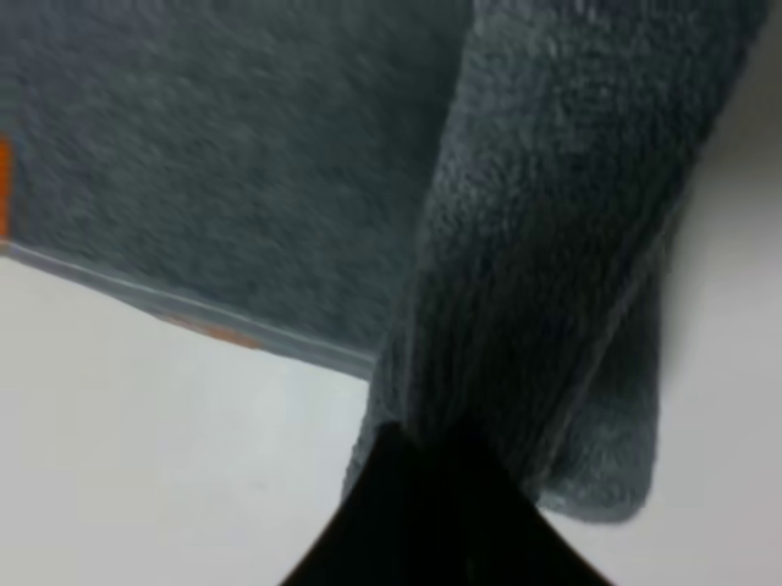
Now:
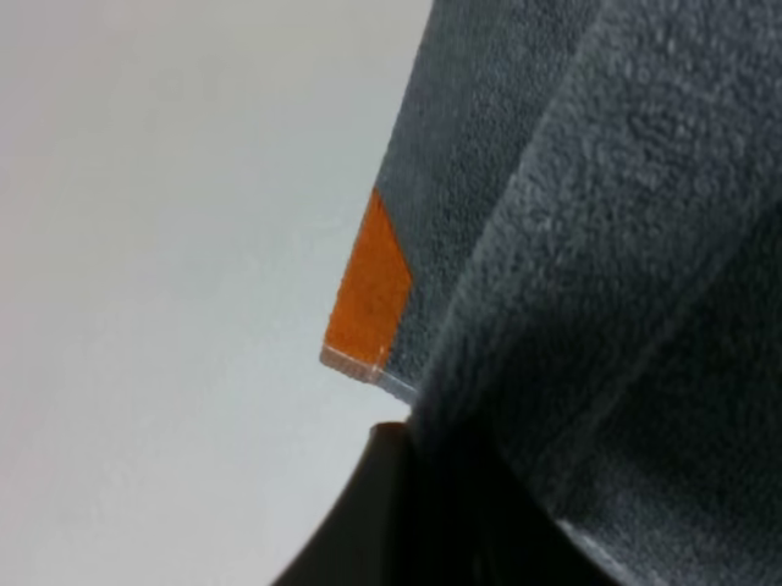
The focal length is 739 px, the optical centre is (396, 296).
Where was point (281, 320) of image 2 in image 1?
out of view
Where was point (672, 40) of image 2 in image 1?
out of view
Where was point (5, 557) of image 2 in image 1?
out of view
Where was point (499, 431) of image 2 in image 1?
on the gripper
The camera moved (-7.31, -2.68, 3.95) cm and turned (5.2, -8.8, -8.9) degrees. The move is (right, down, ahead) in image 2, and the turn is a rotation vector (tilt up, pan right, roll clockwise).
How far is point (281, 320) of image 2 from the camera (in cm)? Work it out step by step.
In image 1: out of view, so can't triangulate
Estimated depth ≈ 25.7 cm
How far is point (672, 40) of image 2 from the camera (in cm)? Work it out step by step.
In image 1: out of view, so can't triangulate
Estimated depth ≈ 11.1 cm
